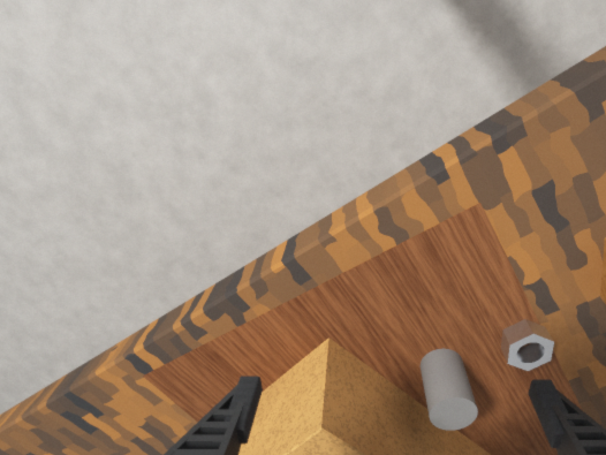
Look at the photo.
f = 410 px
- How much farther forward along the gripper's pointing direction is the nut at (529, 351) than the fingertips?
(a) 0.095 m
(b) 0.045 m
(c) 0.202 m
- a
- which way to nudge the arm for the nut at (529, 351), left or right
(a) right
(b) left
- a
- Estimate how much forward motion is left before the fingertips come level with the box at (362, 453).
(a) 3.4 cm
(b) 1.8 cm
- a
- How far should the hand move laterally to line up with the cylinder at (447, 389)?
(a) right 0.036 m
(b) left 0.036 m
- a
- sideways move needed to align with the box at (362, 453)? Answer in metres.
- left 0.012 m
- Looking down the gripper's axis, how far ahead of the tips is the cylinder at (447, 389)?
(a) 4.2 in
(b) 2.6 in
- b
